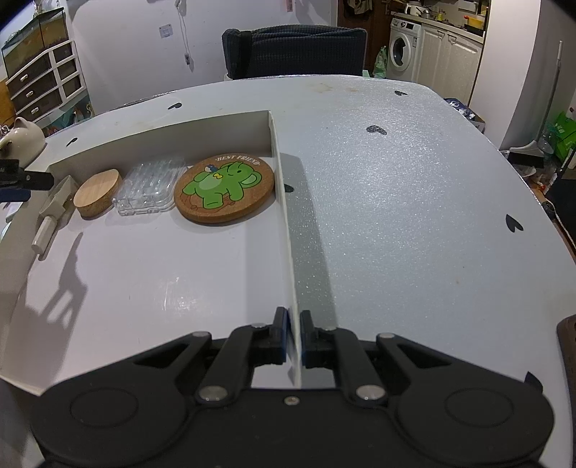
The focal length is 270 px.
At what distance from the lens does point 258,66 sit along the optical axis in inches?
22.10

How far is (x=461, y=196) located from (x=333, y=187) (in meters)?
0.14

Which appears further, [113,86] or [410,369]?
[113,86]

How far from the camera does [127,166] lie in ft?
0.88

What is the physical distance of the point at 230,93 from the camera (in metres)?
0.42

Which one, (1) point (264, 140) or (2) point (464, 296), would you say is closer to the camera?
(2) point (464, 296)

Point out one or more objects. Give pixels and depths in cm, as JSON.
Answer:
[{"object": "green elephant", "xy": [224, 189], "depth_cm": 23.4}, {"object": "table", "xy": [413, 216], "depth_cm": 22.5}, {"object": "shallow white cardboard tray", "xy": [144, 280], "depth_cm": 18.7}]

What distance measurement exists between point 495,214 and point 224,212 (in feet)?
0.90

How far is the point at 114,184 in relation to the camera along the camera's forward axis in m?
0.24

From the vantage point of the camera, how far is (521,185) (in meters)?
0.26

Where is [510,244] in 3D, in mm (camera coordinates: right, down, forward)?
(215, -6, 203)

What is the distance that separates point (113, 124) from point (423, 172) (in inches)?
21.26

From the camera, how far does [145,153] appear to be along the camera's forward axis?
262 millimetres

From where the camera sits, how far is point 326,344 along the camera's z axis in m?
0.09

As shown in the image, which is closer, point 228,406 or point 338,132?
point 228,406

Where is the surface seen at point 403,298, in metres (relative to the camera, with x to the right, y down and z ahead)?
(0.077, 0.034, 0.177)

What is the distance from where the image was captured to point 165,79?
889 millimetres

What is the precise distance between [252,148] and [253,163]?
0.03m
